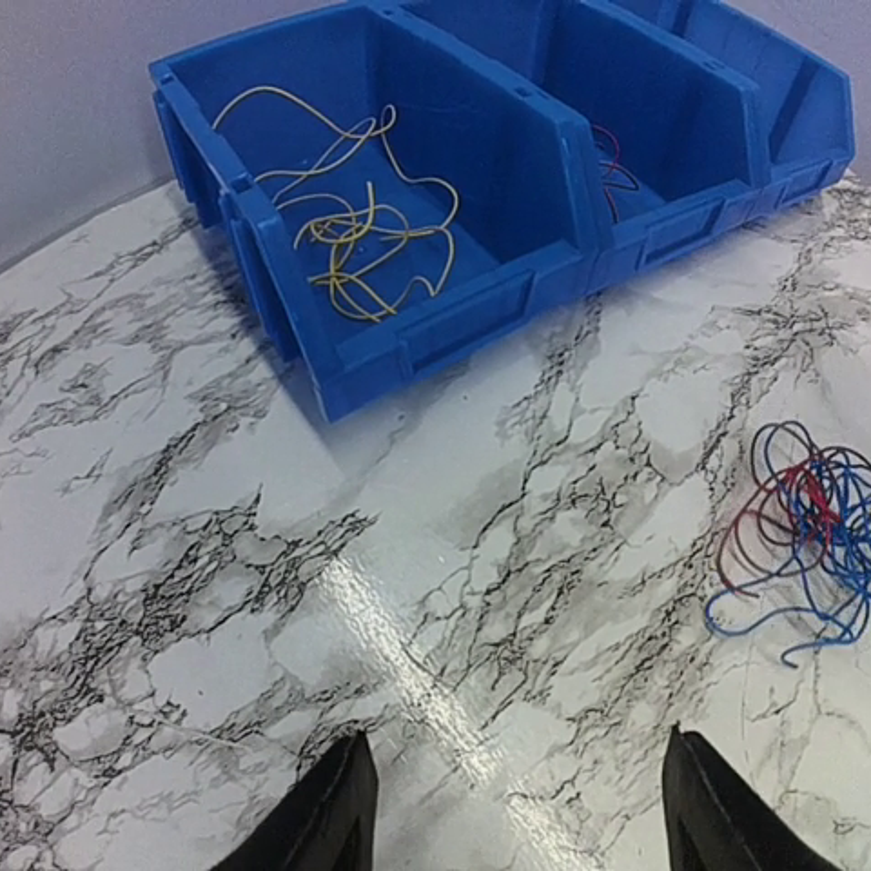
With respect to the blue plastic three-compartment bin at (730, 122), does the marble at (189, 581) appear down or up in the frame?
down
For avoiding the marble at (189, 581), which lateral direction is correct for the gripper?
right
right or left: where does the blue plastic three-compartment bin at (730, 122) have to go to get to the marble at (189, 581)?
left
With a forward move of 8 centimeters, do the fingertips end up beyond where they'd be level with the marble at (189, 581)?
No.
